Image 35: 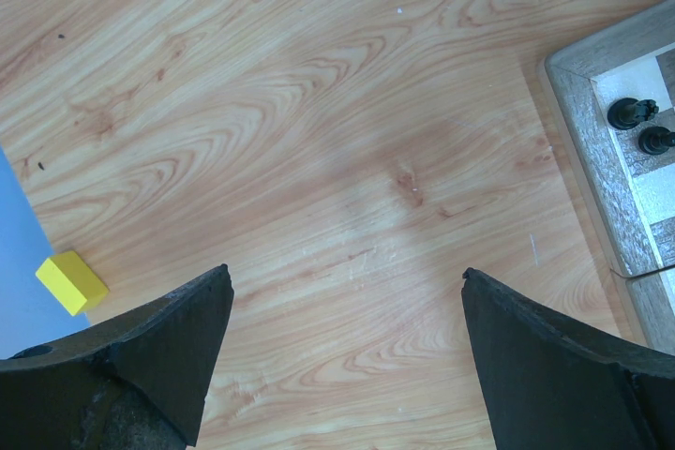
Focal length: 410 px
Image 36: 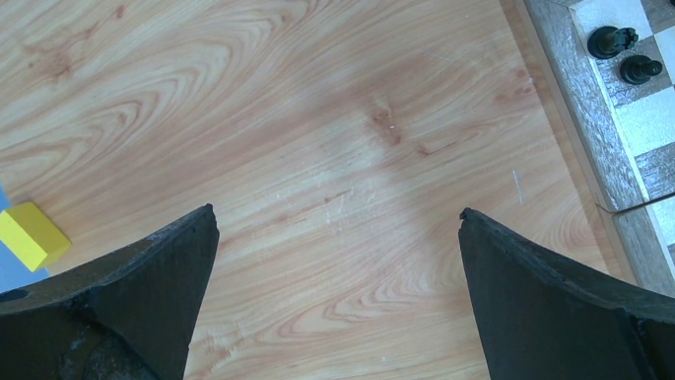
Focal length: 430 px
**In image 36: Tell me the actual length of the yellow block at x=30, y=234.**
55 millimetres

